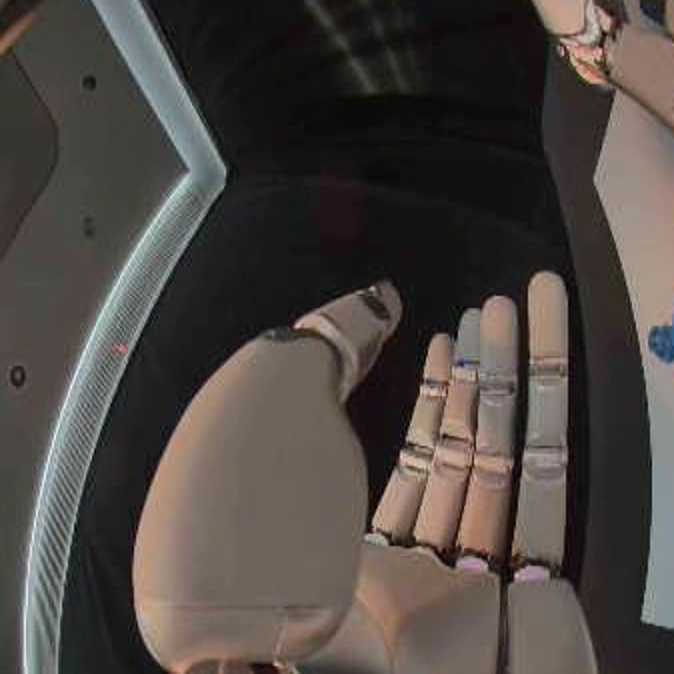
Figure out whether the spot at column 411, row 275 or the spot at column 277, row 243 is nearer the camera. -> the spot at column 411, row 275
How far back from the lens is the spot at column 231, row 147? -> about 144.1 cm
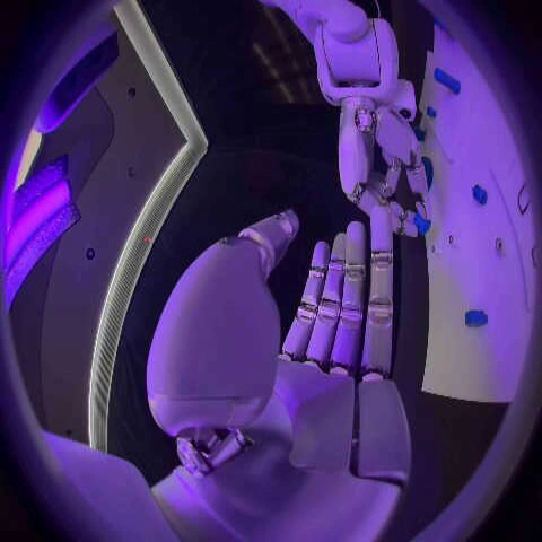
Figure out whether the spot at column 186, row 177 or the spot at column 192, row 221 is nearer the camera. -> the spot at column 192, row 221
How far back from the lens is the spot at column 299, row 172? -> about 83.2 cm
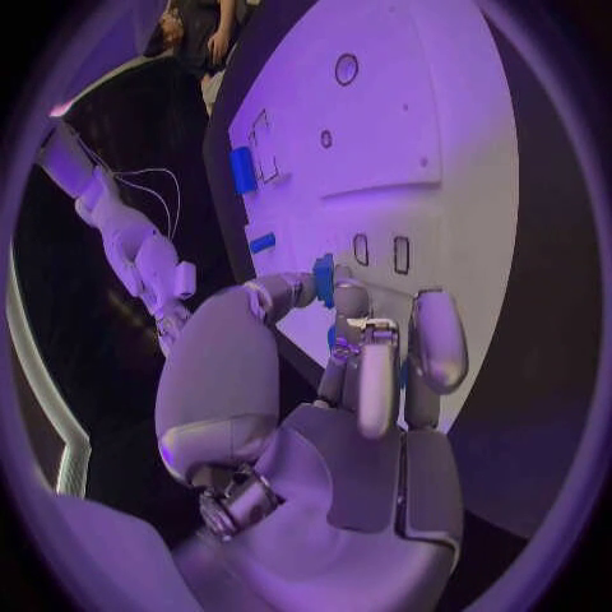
Figure out whether the spot at column 313, row 205 or the spot at column 362, row 151 is nearer the camera. -> the spot at column 362, row 151
How far back from the lens is the spot at column 260, row 269? -> about 32.4 cm
